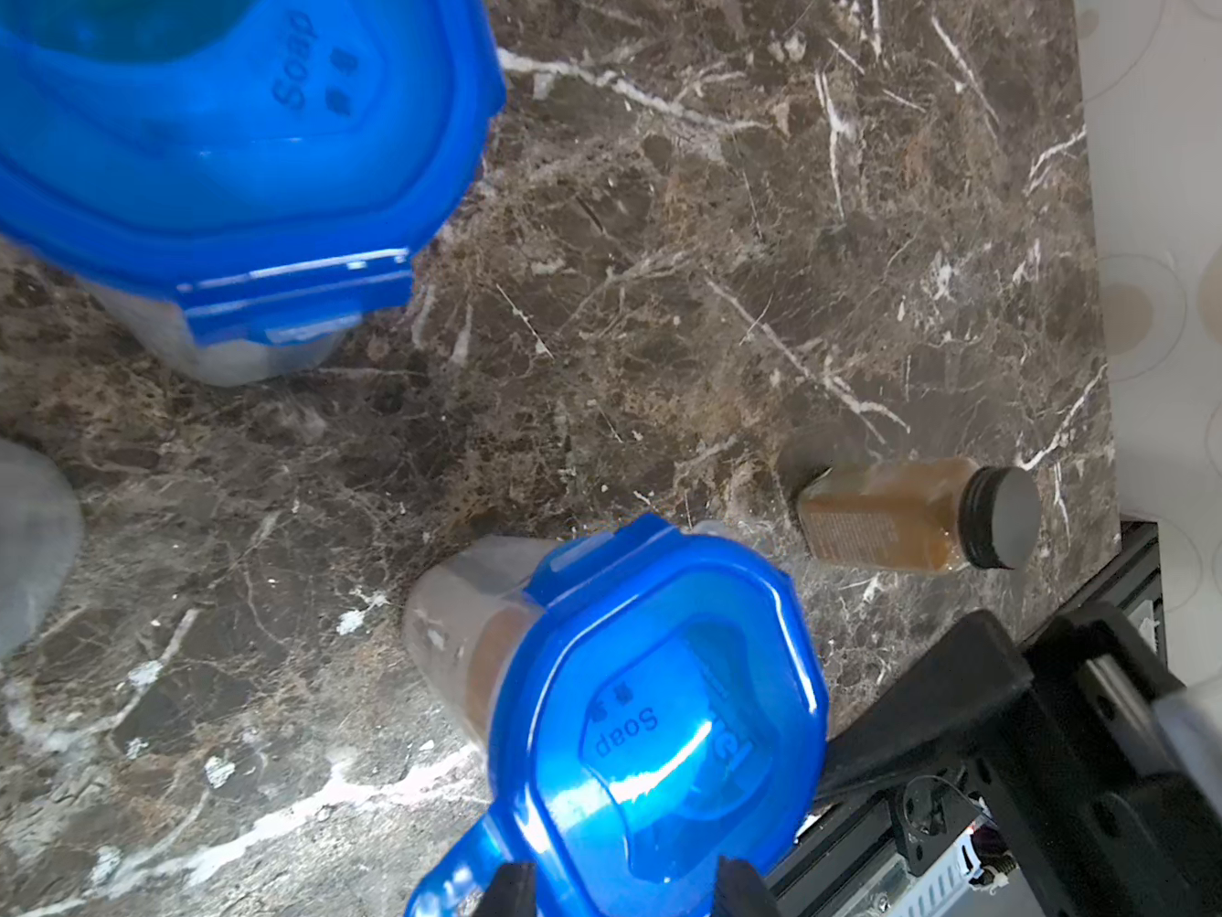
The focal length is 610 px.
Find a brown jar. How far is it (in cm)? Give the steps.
Position in the image: (908, 516)
Edge pixels: (916, 463), (922, 571)
Span in the image = √((922 - 916)² + (571 - 463)²) = 108 px
Physical span ≈ 4.9 cm
Distance = focal length · physical span / span in the image = 610 · 4.9 / 108 = 27.7 cm
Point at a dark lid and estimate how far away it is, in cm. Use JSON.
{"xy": [1000, 500], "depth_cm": 26.0}
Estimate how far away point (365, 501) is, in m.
0.23
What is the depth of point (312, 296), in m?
0.10
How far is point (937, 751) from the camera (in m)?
0.17
